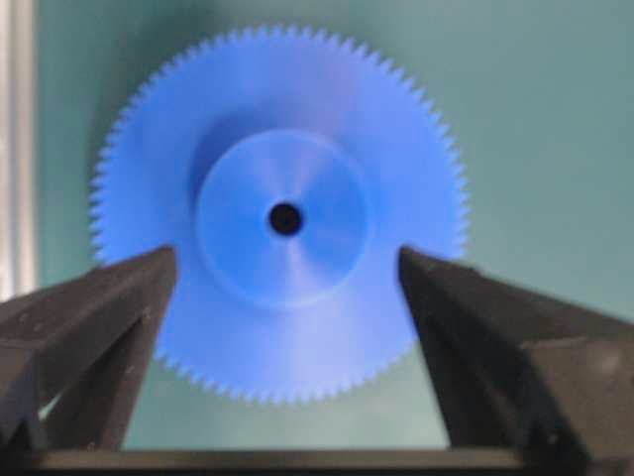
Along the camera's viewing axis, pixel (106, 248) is 21 cm out.
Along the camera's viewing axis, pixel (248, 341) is 22 cm out.
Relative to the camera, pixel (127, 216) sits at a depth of 22 cm.
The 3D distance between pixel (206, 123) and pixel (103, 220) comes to 5 cm.
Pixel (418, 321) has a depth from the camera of 15 cm.
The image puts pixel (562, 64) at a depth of 24 cm.
